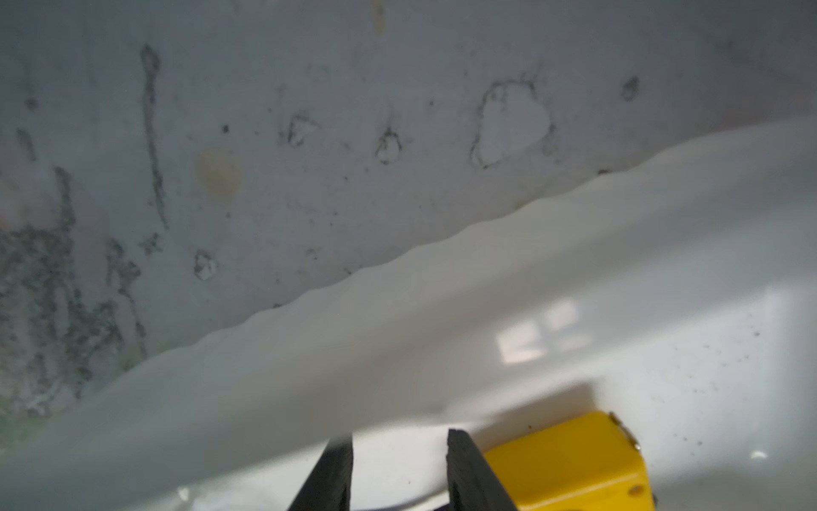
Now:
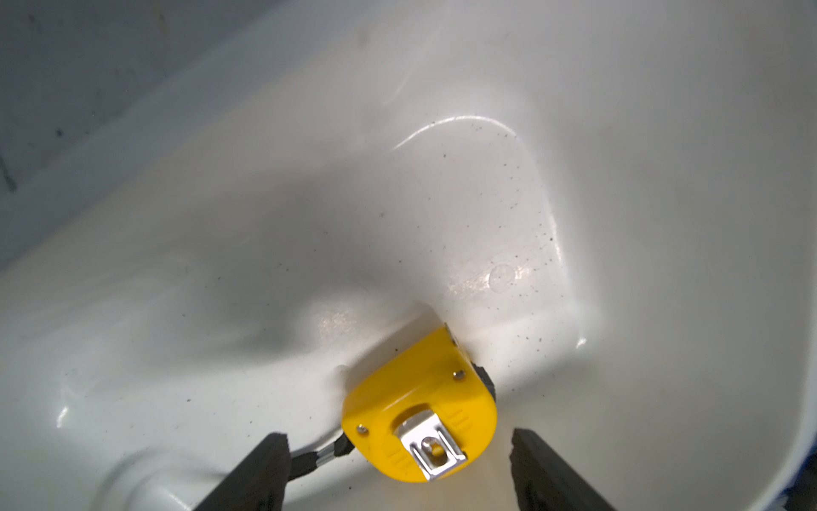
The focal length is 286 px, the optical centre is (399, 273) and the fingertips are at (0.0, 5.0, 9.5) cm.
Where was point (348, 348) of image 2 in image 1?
[473, 416]
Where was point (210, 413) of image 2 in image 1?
[303, 459]
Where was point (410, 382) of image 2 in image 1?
[563, 481]
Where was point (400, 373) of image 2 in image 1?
[540, 460]
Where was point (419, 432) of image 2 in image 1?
out of view
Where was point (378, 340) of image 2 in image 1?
[508, 411]
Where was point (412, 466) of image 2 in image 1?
out of view
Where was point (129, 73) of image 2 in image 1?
[324, 69]
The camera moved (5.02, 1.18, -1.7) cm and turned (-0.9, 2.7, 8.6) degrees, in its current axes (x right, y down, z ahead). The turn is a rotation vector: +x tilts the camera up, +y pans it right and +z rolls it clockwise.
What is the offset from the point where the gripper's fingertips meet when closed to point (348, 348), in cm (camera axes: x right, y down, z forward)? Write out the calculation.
Same point in image 1: (473, 416)
Lens distortion: small
With the camera's turn undone = (473, 416) rotated by (0.9, -2.7, -8.6) degrees = (478, 397)
Parallax in x = 478 − 348 = 130 px
Pixels from centre = 478 − 399 = 79 px
Depth = (focal length × move right − pixels from centre × move ahead) / parallax = (286 × 5.02 − 79 × (-1.7)) / 130 = (1435.72 − (-134.3)) / 130 = 1570.02 / 130 = 12.1 cm
Right of the camera ≈ -2.1 cm
Down from the camera ≈ 2.9 cm
From the fingertips = (right, down, depth) − fingertips = (-2.1, 2.9, 12.1) − (0.0, 5.0, 9.5) = (-2.1, -2.1, 2.6) cm
Would the fingertips close on that exact spot? no
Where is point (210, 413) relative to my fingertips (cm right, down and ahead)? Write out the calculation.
Same point in image 1: (303, 459)
Lens distortion: small
With the camera's turn undone = (303, 459) rotated by (0.9, -2.7, -8.6) degrees = (318, 469)
Parallax in x = 318 − 210 = 108 px
Pixels from centre = 318 − 399 = -81 px
Depth = (focal length × move right − pixels from centre × move ahead) / parallax = (286 × 5.02 − (-81) × (-1.7)) / 108 = (1435.72 − 137.7) / 108 = 1298.02 / 108 = 12.0 cm
Right of the camera ≈ -7.9 cm
Down from the camera ≈ 5.5 cm
From the fingertips = (right, down, depth) − fingertips = (-7.9, 5.5, 12.0) − (0.0, 5.0, 9.5) = (-7.9, 0.5, 2.5) cm
Would the fingertips close on that exact spot? no
